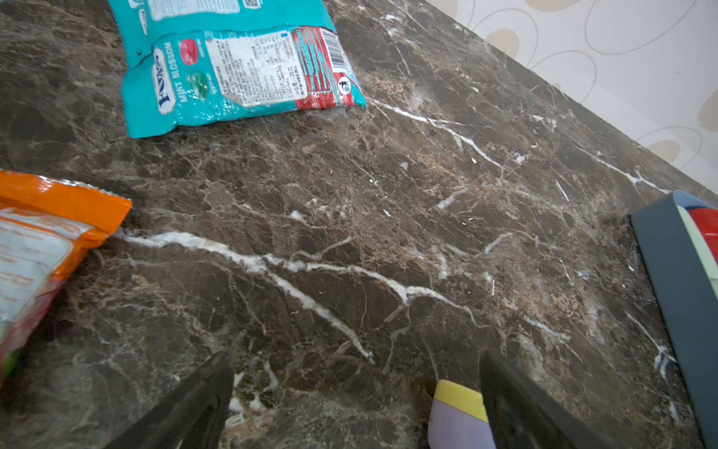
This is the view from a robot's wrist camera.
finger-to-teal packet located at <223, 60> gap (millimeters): 196
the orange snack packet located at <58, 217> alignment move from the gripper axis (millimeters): 139 left, 37 up
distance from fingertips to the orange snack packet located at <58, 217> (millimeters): 151
